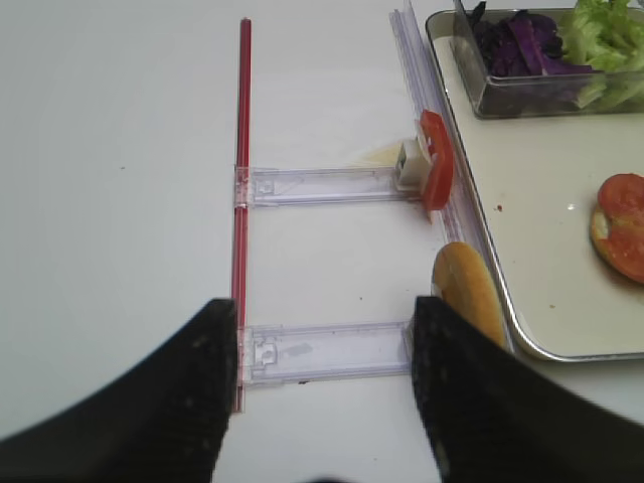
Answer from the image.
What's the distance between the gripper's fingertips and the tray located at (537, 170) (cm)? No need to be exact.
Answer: My estimate: 36 cm.
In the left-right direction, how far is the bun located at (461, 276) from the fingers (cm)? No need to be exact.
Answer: Something like 8 cm to the right.
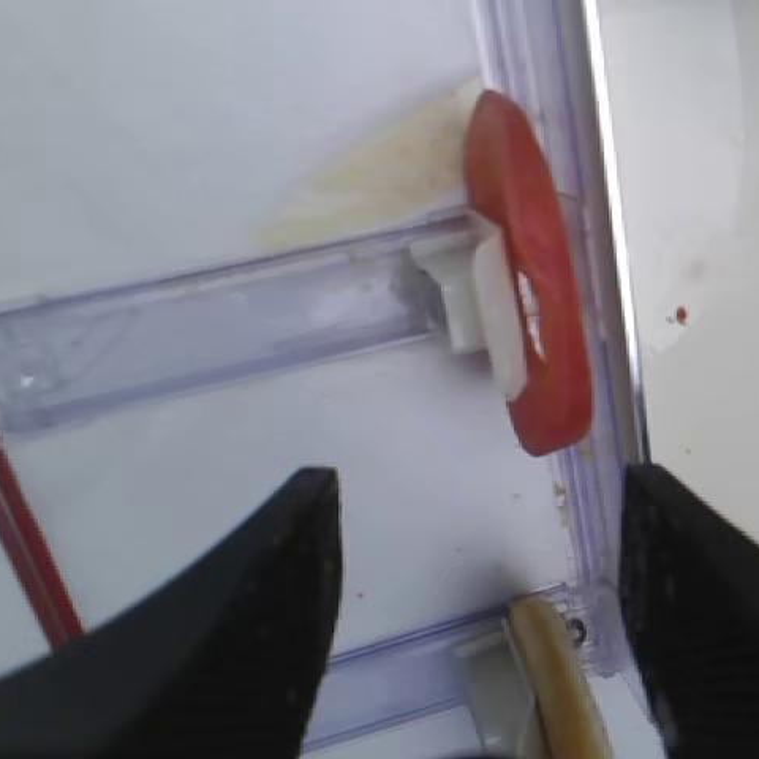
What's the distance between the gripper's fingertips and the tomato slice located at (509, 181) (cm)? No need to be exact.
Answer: My estimate: 9 cm.
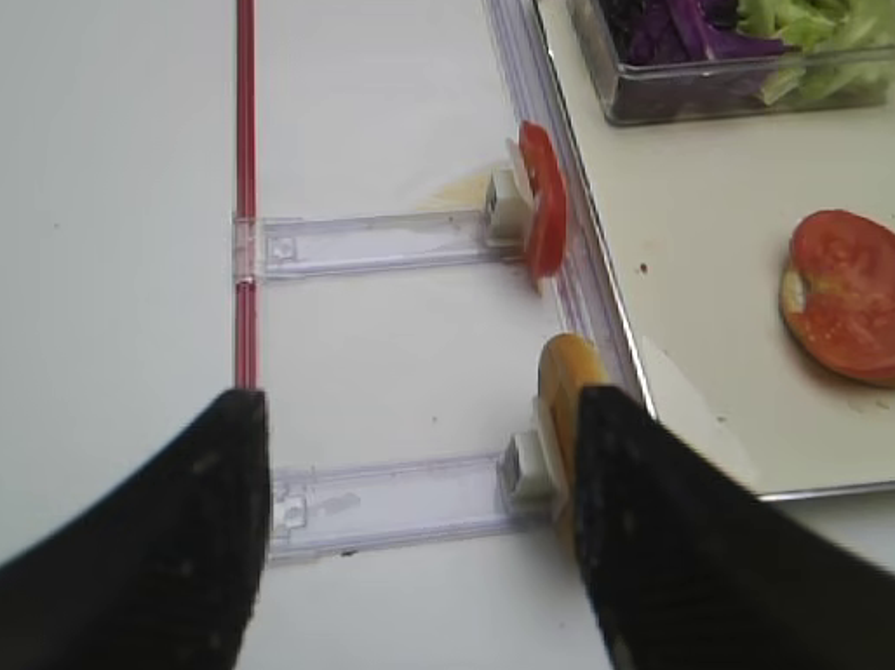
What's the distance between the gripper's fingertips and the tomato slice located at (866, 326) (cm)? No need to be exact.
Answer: My estimate: 36 cm.
